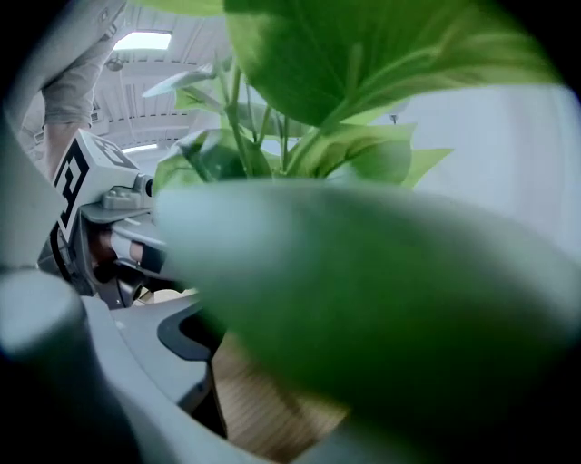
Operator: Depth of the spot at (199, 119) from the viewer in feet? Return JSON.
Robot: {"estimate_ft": 7}
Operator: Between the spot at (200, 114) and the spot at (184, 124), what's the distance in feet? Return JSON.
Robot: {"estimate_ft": 3}
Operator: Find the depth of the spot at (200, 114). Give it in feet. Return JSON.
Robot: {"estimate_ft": 6}
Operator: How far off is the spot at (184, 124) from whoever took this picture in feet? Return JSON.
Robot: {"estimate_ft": 7}
